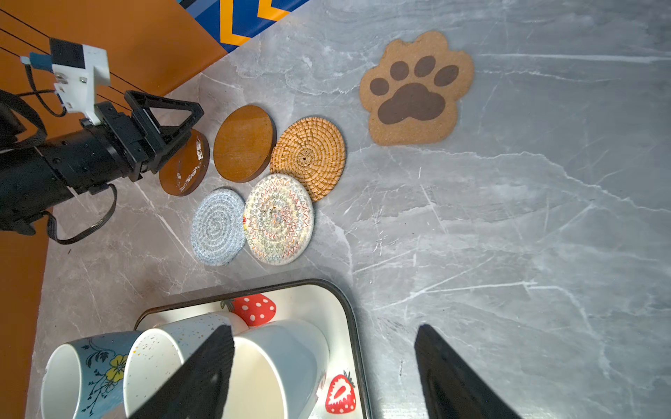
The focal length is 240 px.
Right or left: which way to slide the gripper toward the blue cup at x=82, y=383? Left.
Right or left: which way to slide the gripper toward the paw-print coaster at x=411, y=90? Right.
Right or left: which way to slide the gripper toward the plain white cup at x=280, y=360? Left.
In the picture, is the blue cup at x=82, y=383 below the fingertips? Yep.
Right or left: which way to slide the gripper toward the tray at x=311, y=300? Left.
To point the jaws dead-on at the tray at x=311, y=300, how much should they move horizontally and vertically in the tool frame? Left by 16 mm, down by 120 mm.
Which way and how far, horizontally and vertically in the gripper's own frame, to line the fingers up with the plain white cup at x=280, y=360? Left by 31 mm, down by 78 mm.
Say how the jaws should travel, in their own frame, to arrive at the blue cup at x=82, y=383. Left by 245 mm, down by 172 mm, forward by 76 mm.
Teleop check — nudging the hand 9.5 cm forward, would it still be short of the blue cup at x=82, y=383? Nope.
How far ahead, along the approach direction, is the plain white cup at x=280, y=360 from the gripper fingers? 39 mm.
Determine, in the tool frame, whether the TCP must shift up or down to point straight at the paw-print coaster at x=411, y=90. Up.
